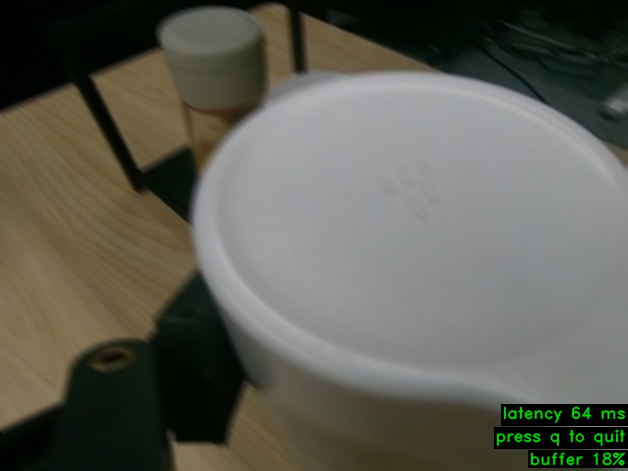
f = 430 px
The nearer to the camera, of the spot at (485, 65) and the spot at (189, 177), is the spot at (189, 177).
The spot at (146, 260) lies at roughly 33.3 cm from the camera.
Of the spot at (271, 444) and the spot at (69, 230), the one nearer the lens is the spot at (271, 444).
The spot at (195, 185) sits 36.1 cm from the camera.
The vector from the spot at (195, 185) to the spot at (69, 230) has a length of 10.4 cm.
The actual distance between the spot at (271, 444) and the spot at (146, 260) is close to 16.9 cm.
